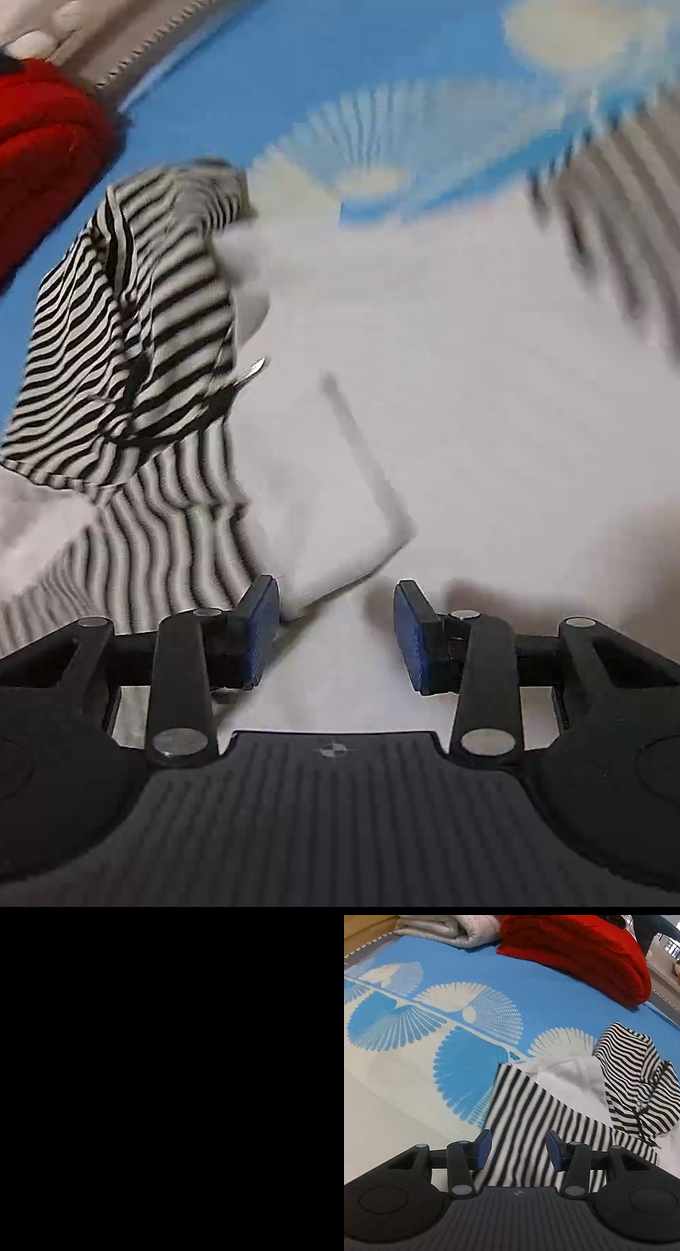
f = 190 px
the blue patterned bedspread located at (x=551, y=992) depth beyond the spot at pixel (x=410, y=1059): 7.2in
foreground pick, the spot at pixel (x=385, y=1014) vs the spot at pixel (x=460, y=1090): the spot at pixel (x=460, y=1090)
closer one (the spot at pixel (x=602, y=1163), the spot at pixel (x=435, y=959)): the spot at pixel (x=602, y=1163)
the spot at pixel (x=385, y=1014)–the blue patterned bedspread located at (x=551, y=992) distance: 17.2in
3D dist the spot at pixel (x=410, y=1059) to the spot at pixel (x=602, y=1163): 13.2in
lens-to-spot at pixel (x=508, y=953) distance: 22.4in
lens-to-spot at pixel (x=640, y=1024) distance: 21.1in
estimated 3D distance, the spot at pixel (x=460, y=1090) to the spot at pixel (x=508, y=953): 21.4in
